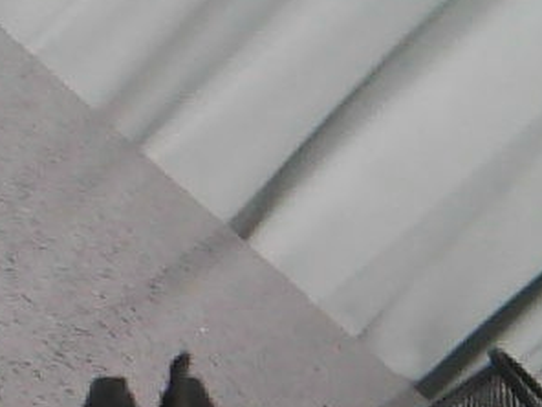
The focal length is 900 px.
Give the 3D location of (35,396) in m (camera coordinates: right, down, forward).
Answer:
(-0.079, 0.065, 0.298)

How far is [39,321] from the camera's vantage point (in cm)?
33.6

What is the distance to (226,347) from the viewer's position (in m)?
0.48

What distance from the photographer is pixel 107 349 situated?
365mm

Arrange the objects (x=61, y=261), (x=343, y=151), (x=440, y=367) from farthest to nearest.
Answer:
(x=440, y=367)
(x=343, y=151)
(x=61, y=261)

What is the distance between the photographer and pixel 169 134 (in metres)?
0.62

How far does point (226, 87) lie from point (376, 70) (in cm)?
12.1

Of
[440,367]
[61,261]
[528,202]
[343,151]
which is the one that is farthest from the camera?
[440,367]

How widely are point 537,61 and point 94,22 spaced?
0.995 ft

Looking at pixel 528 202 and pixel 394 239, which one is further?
pixel 528 202

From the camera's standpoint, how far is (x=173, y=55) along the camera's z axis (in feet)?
2.04

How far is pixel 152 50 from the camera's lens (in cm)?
59.3

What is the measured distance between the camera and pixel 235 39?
2.024 ft

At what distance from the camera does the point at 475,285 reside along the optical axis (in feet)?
2.55

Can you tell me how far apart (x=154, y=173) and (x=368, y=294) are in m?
0.21

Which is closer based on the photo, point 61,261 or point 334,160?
point 61,261

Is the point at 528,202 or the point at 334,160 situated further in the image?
the point at 528,202

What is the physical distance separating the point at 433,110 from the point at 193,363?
30.9 centimetres

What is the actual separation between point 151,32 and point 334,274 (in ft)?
0.78

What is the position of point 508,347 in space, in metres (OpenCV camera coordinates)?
(0.194, 0.119, 0.788)

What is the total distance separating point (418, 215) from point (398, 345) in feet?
0.53

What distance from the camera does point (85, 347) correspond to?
351 mm

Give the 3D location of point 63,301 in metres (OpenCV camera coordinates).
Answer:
(-0.085, 0.040, 0.363)
